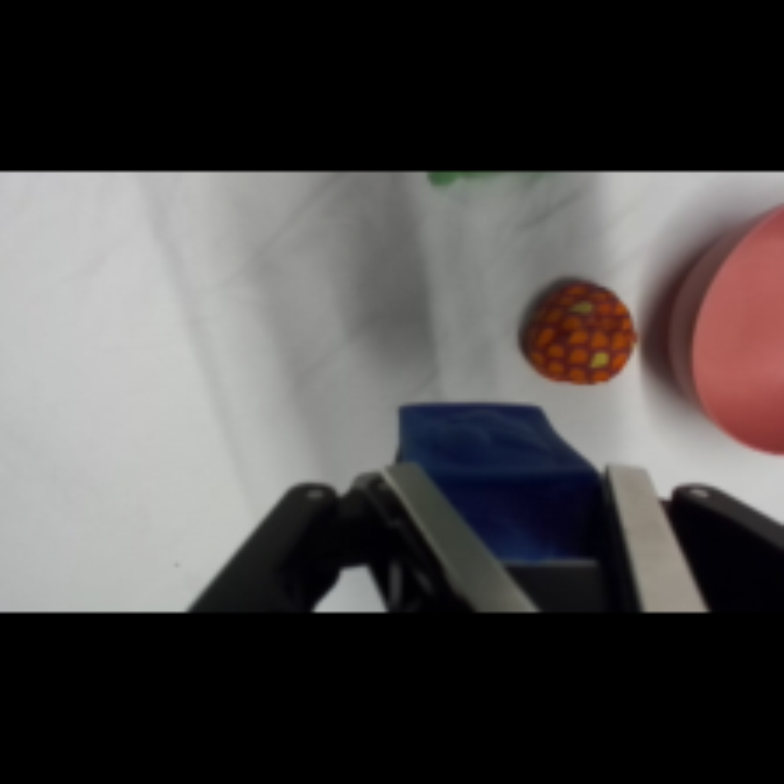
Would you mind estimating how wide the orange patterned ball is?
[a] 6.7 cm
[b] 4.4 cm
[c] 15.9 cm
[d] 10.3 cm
a

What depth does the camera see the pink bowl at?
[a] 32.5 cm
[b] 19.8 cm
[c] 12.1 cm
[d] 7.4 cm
a

